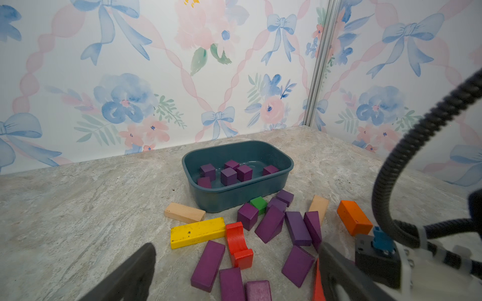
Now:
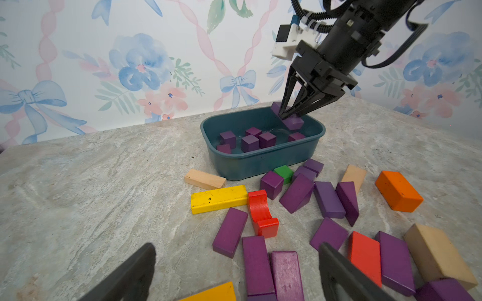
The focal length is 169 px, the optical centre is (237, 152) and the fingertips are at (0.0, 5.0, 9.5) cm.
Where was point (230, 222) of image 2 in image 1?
[209, 255]
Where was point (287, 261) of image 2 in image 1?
[260, 291]
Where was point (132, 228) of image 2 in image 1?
[108, 267]
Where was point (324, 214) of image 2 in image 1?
[294, 242]
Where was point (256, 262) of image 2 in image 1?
[232, 294]
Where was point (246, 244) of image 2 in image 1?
[223, 276]
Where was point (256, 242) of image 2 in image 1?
[233, 274]
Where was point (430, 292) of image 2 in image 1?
out of view
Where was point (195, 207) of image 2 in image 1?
[174, 242]
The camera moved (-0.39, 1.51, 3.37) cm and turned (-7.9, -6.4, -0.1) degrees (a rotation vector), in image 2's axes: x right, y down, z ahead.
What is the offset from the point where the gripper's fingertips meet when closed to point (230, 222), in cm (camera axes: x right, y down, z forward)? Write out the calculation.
Match in image 1: (209, 255)
Lens distortion: small
Without the rotation = (209, 255) rotated by (7.9, 6.4, 0.1) degrees = (229, 224)
Shift in y = 224 − 222 = 2 px, too small to triangulate
Depth ≈ 23.5 cm
Right of the camera ≈ -0.9 cm
Down from the camera ≈ 9.1 cm
From the fingertips = (right, down, depth) − fingertips = (-0.9, 9.1, 23.5) − (0.0, 5.0, 9.5) = (-0.9, 4.1, 14.0) cm
Between the fingers? no
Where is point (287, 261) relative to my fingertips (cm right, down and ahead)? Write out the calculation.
Match in image 1: (260, 291)
Lens distortion: small
Without the rotation = (260, 291) rotated by (7.9, 6.4, 0.1) degrees = (276, 258)
Shift in x = 276 − 287 = -11 px
Pixels from centre = 276 − 237 = 39 px
Depth = (focal length × move right − pixels from centre × move ahead) / shift = (169 × (-0.39) − 39 × 3.37) / (-11) = (-65.91 − 131.43) / (-11) = -197.34 / (-11) = 17.9 cm
Right of the camera ≈ 5.2 cm
Down from the camera ≈ 10.9 cm
From the fingertips = (right, down, depth) − fingertips = (5.2, 10.9, 17.9) − (0.0, 5.0, 9.5) = (5.2, 5.9, 8.4) cm
Between the fingers? no
